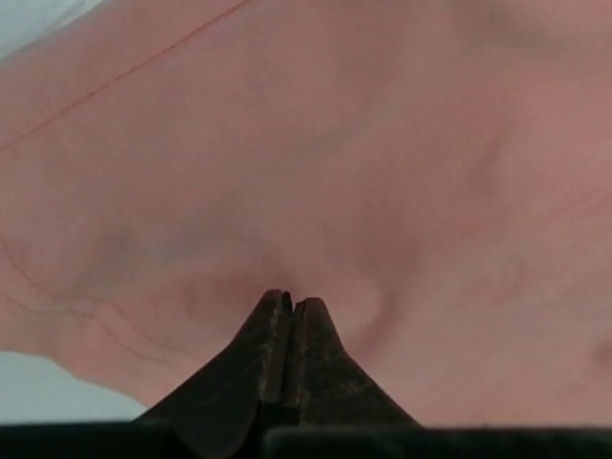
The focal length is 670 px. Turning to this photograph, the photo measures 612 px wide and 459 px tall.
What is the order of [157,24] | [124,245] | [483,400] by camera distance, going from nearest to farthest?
[157,24]
[124,245]
[483,400]

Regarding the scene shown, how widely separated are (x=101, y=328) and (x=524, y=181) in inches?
4.38

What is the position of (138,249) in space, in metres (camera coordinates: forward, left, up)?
(0.160, 0.040, -0.005)

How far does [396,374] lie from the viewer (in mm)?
178

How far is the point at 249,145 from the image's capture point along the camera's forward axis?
148mm

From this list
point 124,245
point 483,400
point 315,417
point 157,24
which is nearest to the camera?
point 315,417

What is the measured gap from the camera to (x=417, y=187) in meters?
0.156

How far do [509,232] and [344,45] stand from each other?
0.202 feet

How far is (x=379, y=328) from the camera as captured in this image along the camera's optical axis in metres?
0.173

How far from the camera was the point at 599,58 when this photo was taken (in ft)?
0.463

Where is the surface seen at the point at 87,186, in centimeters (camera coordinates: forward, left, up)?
(15.0, 4.9, 1.0)

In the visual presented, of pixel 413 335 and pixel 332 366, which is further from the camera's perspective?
pixel 413 335

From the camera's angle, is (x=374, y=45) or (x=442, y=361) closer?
(x=374, y=45)

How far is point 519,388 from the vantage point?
181mm

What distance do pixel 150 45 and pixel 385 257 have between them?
0.074m

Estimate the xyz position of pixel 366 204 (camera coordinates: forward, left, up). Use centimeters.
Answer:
(15.8, -1.4, 0.6)

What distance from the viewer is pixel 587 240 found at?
0.161m

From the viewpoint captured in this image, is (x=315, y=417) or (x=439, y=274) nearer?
(x=315, y=417)

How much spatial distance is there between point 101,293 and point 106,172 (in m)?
0.034

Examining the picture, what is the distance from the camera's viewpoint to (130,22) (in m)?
0.136

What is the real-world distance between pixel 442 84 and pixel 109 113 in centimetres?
7.2

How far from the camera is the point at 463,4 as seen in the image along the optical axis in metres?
0.134

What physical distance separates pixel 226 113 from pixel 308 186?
26mm
